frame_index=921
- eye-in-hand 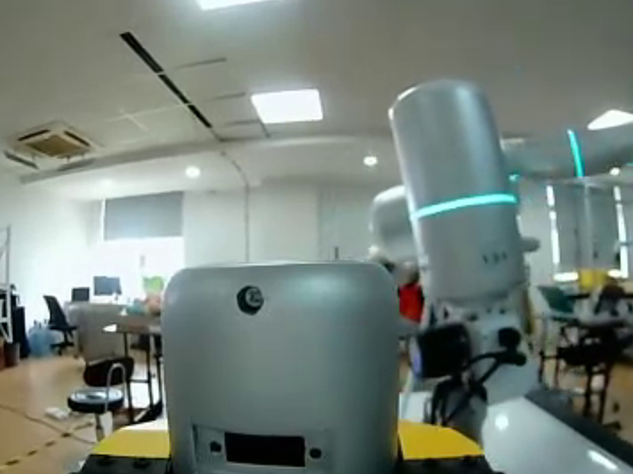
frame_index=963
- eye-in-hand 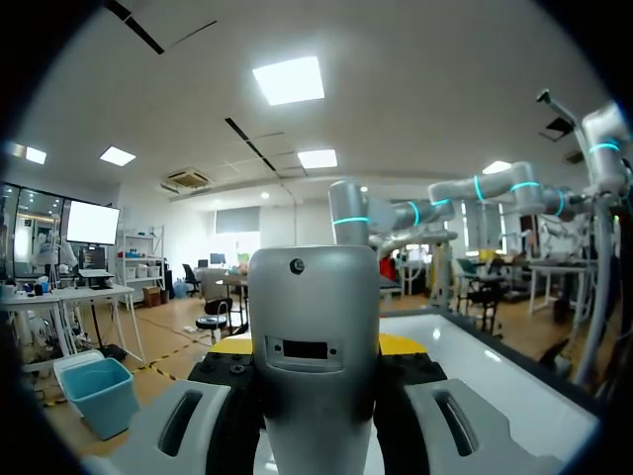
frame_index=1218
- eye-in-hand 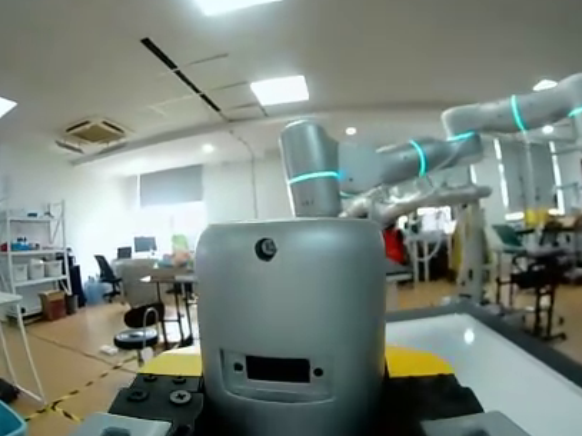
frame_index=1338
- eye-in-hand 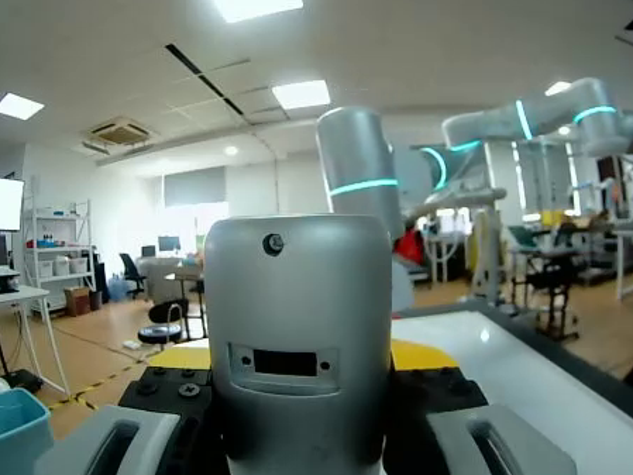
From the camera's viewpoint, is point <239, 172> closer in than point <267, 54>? No
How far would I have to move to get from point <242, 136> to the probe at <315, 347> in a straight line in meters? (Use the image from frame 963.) Roughly 3.01 m
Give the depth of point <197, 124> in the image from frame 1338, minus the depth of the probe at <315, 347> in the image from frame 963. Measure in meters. 3.70 m
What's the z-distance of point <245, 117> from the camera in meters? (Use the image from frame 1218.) Roughly 4.04 m
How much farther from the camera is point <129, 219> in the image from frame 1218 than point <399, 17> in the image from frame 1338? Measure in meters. 3.54 m
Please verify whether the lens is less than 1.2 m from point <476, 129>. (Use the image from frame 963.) No
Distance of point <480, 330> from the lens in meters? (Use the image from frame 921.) Roughly 0.28 m
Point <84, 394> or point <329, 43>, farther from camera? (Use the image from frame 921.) Point <329, 43>
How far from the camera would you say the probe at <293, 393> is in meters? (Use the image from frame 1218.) Roughly 0.06 m
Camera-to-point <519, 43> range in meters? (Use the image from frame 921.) Roughly 2.24 m
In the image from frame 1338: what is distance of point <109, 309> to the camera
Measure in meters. Roughly 3.61 m
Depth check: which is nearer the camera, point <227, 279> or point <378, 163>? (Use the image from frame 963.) Point <227, 279>
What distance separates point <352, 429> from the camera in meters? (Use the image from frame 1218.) Roughly 0.06 m
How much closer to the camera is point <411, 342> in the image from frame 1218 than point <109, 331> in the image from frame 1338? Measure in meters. 2.12 m
